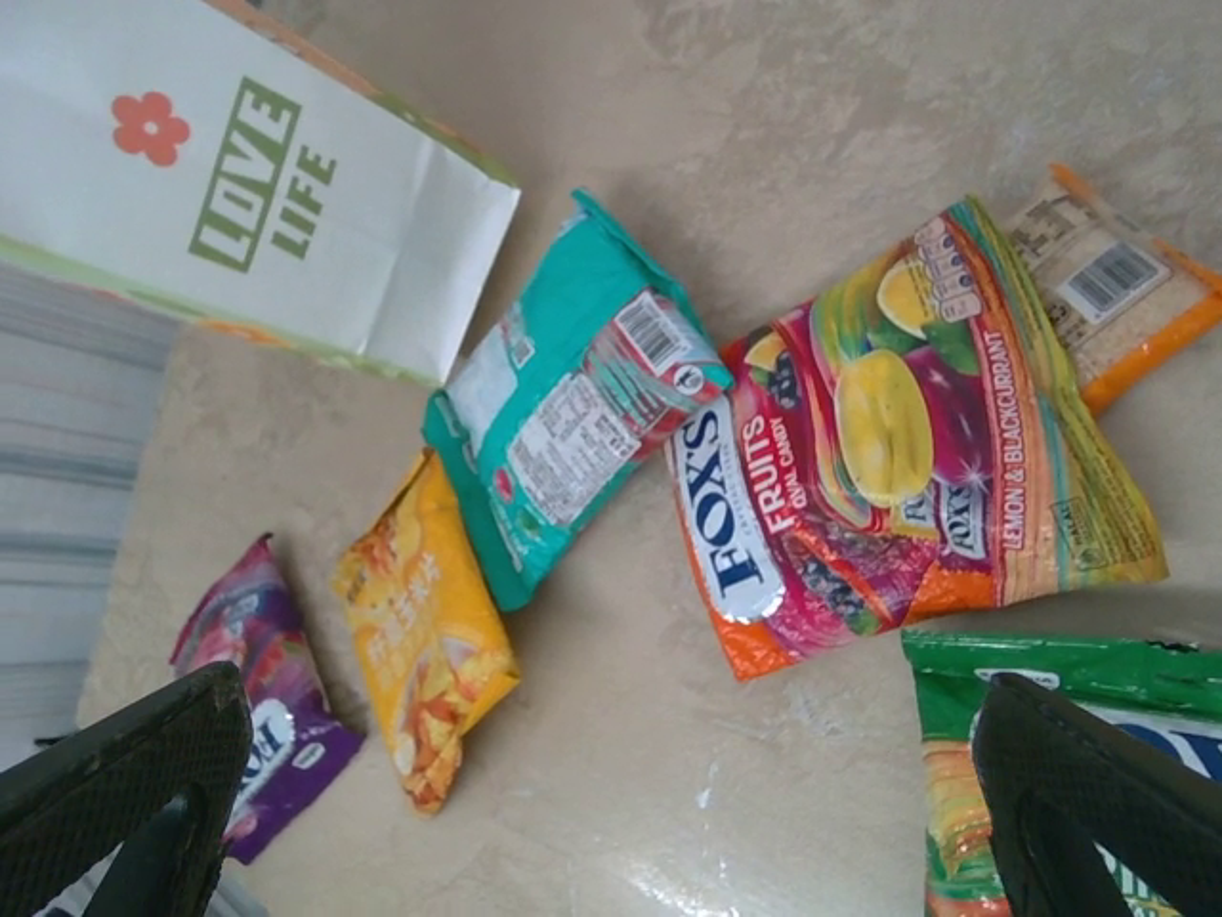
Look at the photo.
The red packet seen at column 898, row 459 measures 5.8 in across.
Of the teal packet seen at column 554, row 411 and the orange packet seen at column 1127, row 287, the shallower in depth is the orange packet.
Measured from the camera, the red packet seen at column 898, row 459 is 9.6 in away.
